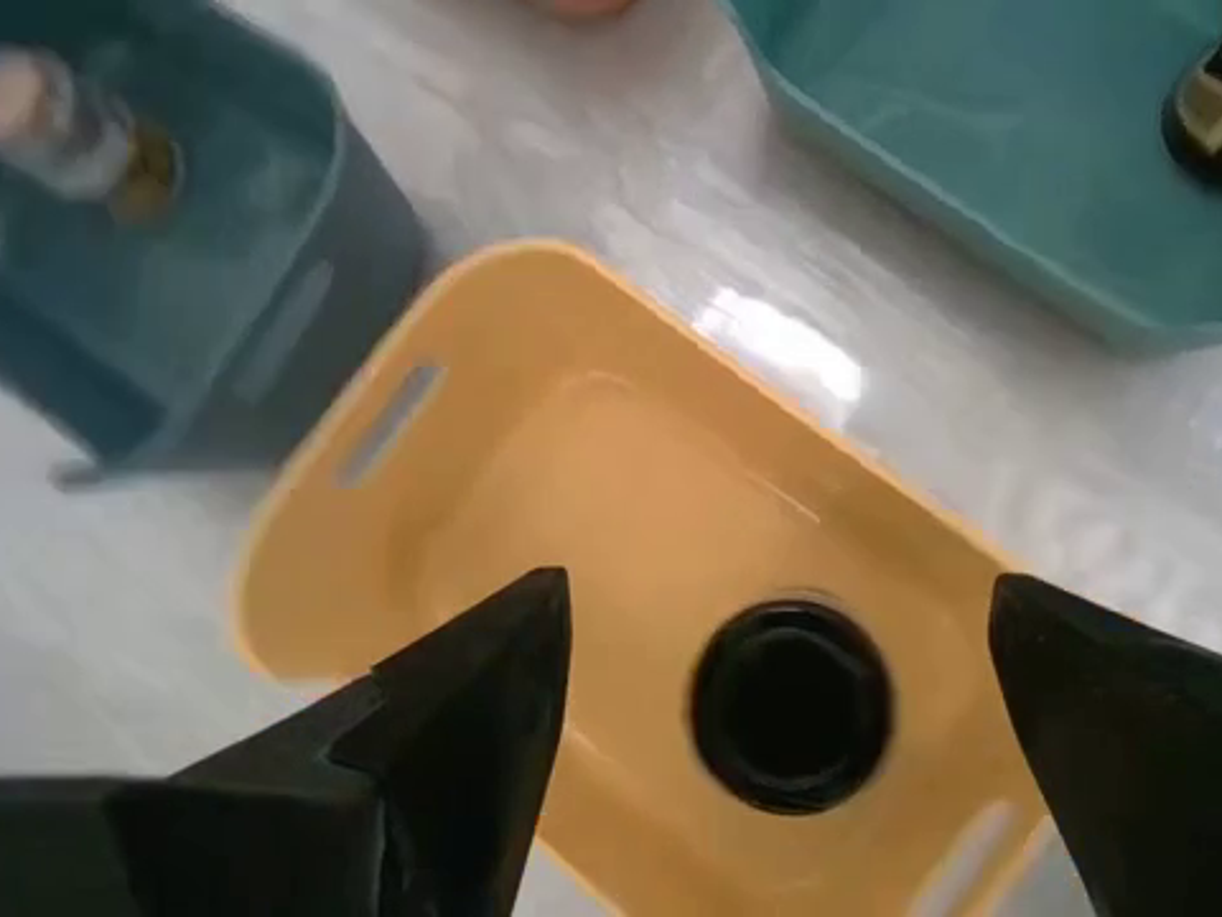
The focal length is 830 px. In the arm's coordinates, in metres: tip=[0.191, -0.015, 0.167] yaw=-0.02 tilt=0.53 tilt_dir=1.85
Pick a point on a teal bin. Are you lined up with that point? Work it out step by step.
Teal bin: pixel (978, 100)
Going straight down, the gripper lands at: (809, 594)
Gap right in the picture: about 0.058 m
Gap up in the picture: about 0.171 m
Picture right, in the arm's axes = (cos(yaw), sin(yaw)) = (cos(-0.02), sin(-0.02)) = (1.000, -0.020)
Picture up, in the arm's axes = (-sin(yaw), cos(yaw)) = (0.020, 1.000)
Move = gap right * picture right + gap up * picture up = 0.058 * (1.000, -0.020) + 0.171 * (0.020, 1.000) = (0.061, 0.170) m
New position = tip + move = (0.191, -0.015) + (0.061, 0.170) = (0.252, 0.155) m
Length of the move = sqrt(0.061^2 + 0.170^2) = 0.181 m
Lined up (within 0.02 m)? 0.181 >= 0.02, so no
